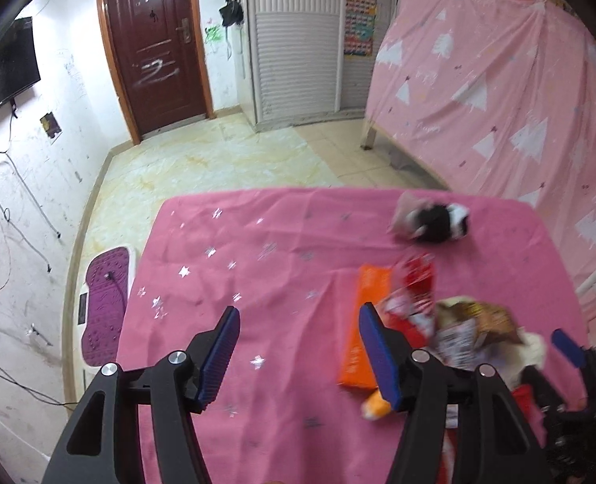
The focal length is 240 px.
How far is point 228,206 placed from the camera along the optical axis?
25.6 centimetres

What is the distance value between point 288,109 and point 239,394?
2.116 metres

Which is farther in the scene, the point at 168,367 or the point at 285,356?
the point at 285,356

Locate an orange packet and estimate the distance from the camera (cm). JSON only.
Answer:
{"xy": [358, 357], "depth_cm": 14.1}

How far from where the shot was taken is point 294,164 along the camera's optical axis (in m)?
1.603

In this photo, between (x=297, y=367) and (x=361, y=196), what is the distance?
194mm

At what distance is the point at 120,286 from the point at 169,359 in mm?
1128

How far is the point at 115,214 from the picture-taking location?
134.3cm

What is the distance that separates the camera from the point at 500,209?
0.871 ft

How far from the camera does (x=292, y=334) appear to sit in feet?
0.568

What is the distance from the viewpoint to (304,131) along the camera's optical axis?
75.31 inches

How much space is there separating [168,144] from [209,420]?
7.601 feet

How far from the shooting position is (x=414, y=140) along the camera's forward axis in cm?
123.2

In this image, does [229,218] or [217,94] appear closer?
[229,218]

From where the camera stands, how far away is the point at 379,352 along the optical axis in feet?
0.268

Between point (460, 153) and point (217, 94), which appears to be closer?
point (460, 153)

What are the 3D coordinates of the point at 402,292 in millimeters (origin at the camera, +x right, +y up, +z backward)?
(70, -33, -149)

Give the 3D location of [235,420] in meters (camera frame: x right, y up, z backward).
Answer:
(-0.043, -0.123, -0.131)
